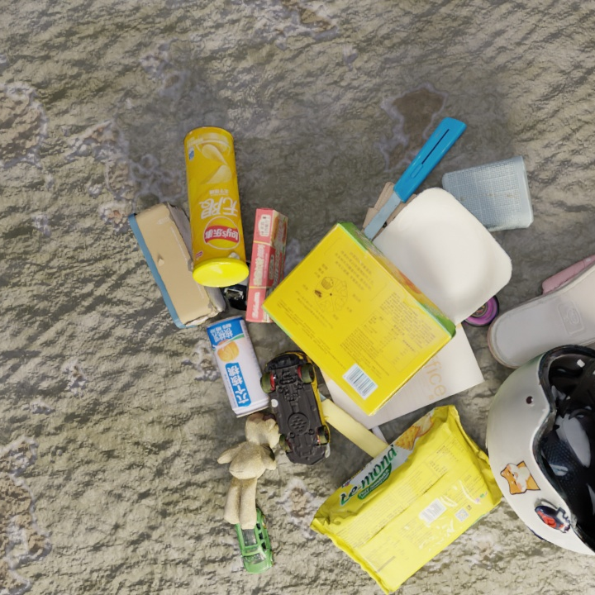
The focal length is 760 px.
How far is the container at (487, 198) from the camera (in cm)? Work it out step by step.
Edges: (442, 187), (525, 168)
Real size across the view ≈ 11.7 cm
Size in pixels = √((525 - 442)² + (187 - 168)²) = 85 px
Depth = focal length × real size / size in pixels = 760 × 11.7 / 85 = 104.6 cm
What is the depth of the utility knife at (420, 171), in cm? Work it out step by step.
Edges: (457, 119), (366, 237)
Real size across the view ≈ 20.8 cm
Size in pixels = √((457 - 366)² + (237 - 119)²) = 149 px
Depth = focal length × real size / size in pixels = 760 × 20.8 / 149 = 106.1 cm
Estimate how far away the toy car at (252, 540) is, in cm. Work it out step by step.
Edges: (257, 510), (270, 568)
Real size across the view ≈ 8.3 cm
Size in pixels = √((270 - 257)² + (568 - 510)²) = 59 px
Depth = focal length × real size / size in pixels = 760 × 8.3 / 59 = 106.9 cm
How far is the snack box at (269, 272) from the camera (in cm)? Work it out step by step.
Edges: (273, 209), (261, 322)
Real size across the view ≈ 15.7 cm
Size in pixels = √((273 - 261)² + (322 - 209)²) = 114 px
Depth = focal length × real size / size in pixels = 760 × 15.7 / 114 = 104.7 cm
